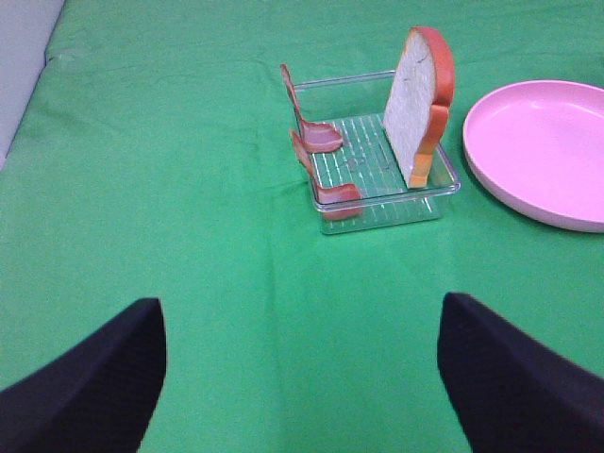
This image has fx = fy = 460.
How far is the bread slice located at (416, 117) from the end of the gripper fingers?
Approximately 13.2in
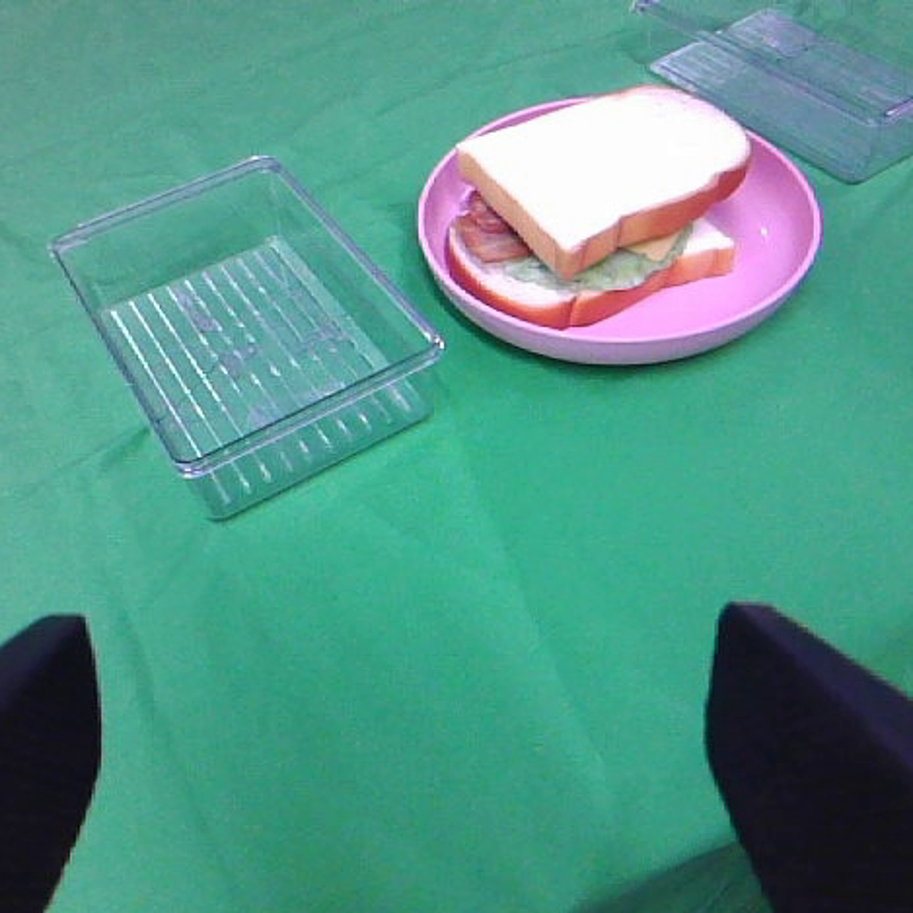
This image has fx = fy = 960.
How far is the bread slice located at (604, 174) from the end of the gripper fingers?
Approximately 16.5in
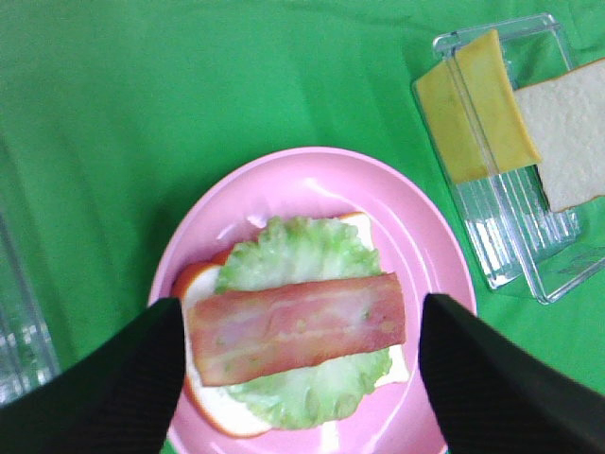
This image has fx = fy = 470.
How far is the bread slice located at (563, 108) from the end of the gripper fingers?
Approximately 13.4in
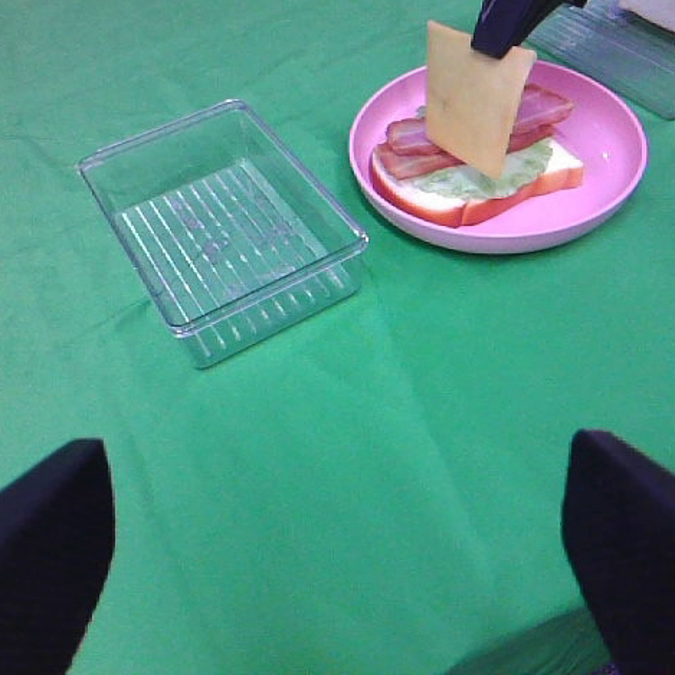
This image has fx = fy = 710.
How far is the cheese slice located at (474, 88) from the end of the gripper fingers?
Approximately 14.5in
